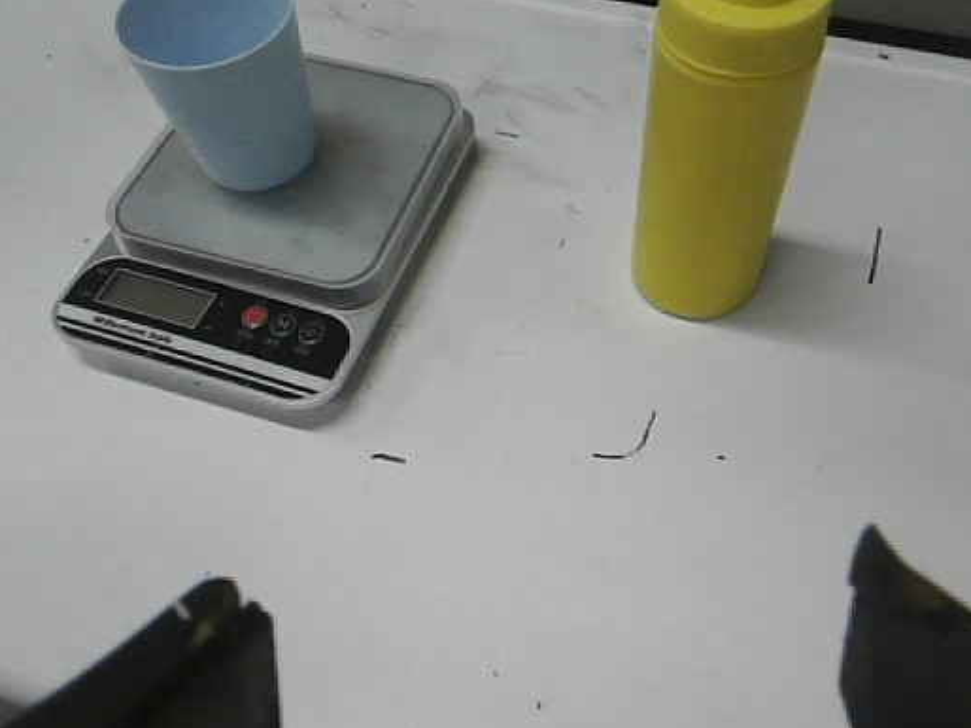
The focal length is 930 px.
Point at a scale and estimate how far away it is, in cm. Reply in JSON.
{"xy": [244, 301], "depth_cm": 43.9}
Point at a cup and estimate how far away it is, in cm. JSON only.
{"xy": [206, 31], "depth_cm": 43.0}
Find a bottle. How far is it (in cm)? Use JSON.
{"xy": [739, 34], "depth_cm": 31.8}
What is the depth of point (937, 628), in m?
0.092
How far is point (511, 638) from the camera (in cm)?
37.2
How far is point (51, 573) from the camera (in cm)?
39.0
